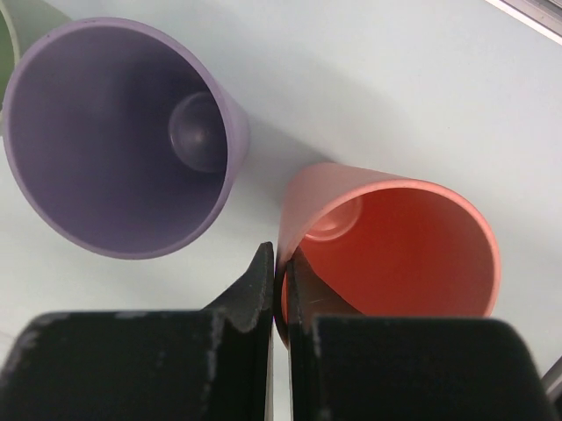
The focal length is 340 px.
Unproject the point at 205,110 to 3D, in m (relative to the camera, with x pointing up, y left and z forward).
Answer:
(0.072, 0.055, 0.240)

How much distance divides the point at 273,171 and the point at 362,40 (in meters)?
0.10

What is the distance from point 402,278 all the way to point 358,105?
0.12m

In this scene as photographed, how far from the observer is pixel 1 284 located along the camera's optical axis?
0.941 ft

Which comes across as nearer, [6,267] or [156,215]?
[156,215]

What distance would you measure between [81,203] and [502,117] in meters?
0.26

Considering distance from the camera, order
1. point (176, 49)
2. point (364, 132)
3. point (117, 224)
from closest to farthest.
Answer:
point (176, 49)
point (117, 224)
point (364, 132)

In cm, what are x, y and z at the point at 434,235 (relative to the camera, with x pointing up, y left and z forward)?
(-1.1, -7.1, 16.3)

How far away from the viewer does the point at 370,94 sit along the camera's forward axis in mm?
231

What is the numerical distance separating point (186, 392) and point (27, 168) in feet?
0.45

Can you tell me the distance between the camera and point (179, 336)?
34 mm

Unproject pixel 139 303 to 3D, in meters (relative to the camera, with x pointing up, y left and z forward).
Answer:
(-0.075, 0.122, 0.285)

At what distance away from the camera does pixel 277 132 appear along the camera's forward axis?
241mm

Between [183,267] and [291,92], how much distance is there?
0.517 ft

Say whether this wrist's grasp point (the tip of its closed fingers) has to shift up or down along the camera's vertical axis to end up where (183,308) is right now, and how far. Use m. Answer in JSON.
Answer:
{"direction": "down", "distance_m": 0.063}

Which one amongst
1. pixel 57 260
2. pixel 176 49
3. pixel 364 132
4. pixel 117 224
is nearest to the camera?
pixel 176 49

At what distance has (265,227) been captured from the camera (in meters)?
0.26

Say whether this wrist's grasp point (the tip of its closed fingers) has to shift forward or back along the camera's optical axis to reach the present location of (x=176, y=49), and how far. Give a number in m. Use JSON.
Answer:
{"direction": "back", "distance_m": 0.035}

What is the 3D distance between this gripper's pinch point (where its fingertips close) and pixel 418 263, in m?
0.07

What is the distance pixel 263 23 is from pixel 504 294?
10.60 inches

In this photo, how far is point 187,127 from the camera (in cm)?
24.4

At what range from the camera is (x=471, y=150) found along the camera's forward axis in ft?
0.78

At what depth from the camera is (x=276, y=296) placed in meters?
0.09

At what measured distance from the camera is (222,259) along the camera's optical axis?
270 mm

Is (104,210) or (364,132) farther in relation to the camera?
(364,132)

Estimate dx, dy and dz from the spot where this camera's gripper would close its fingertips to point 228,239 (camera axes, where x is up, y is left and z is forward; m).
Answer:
(-0.004, 0.042, 0.116)

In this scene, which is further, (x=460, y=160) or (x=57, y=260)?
(x=57, y=260)
